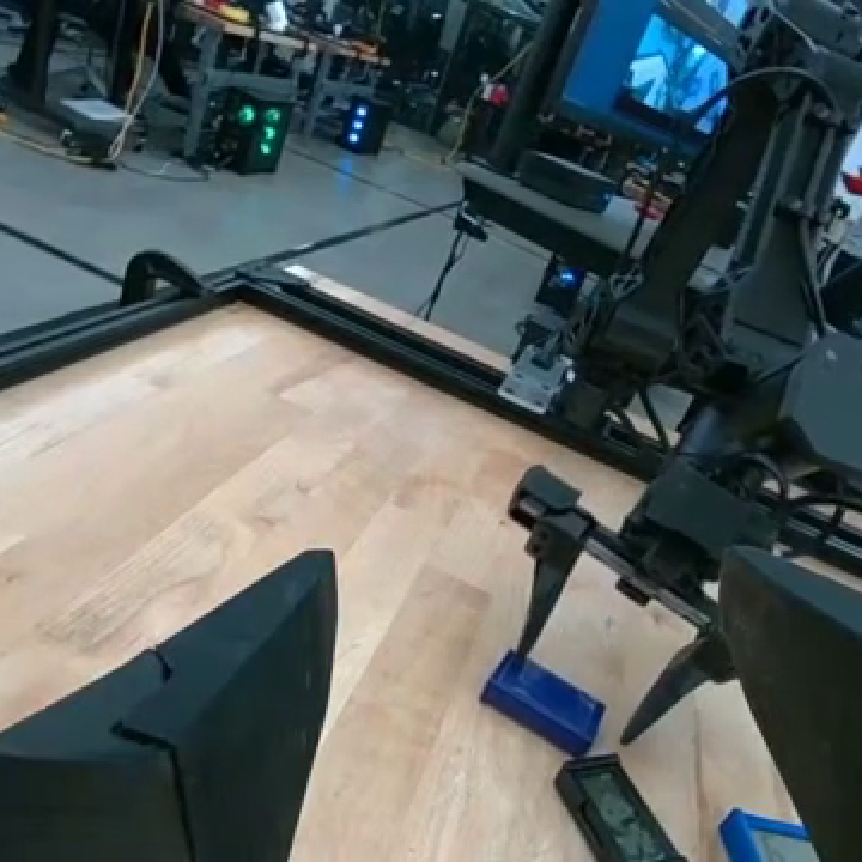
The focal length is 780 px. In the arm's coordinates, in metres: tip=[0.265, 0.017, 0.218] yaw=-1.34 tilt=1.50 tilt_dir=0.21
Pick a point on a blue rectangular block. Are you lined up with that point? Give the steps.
Blue rectangular block: at (530, 695)
Spot straight below the gripper: below the image
Gap right in the image ≈ 0.107 m
Gap up in the image ≈ 0.224 m
Image right, in the arm's axes = (cos(yaw), sin(yaw)) = (cos(-1.34), sin(-1.34)) = (0.229, -0.973)
Image up, in the arm's axes = (-sin(yaw), cos(yaw)) = (0.973, 0.229)
Move = gap right × image right + gap up × image up = 0.107 × (0.229, -0.973) + 0.224 × (0.973, 0.229) = (0.242, -0.053) m
New position = tip + move = (0.265, 0.017) + (0.242, -0.053) = (0.507, -0.036) m
Distance to move = √(0.242² + (-0.053)²) = 0.248 m
Lined up (within 0.02 m)? 0.248 ≥ 0.02, so no
